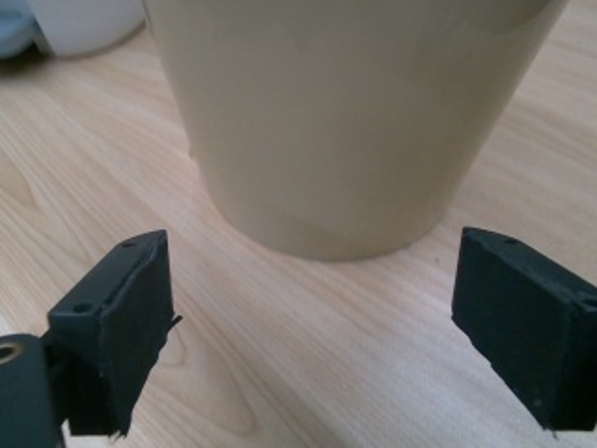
[request] Estimate how far from the lens the spot at pixel <547, 344> is.
1) 0.05 metres 2) 0.07 metres
[reply] 2
[request] How much more distant than the spot at pixel <204, 363> is the spot at pixel <131, 167>?
1) 0.03 metres 2) 0.06 metres
[reply] 2
[request] How far does the camera sit from the spot at pixel <101, 269>?
1) 0.06 metres 2) 0.02 metres 3) 0.03 metres 4) 0.11 metres
[reply] 1
[request] Give me the depth of the spot at pixel <120, 49>.
1) 0.42 metres 2) 0.20 metres 3) 0.29 metres
[reply] 3
[request] Can you tell how far the spot at pixel <116, 111> is from the camera?
1) 0.12 metres 2) 0.51 metres 3) 0.24 metres 4) 1.07 metres
[reply] 3
[request] What's the camera's distance to the spot at pixel <77, 47>?
1) 0.27 metres 2) 0.53 metres
[reply] 1
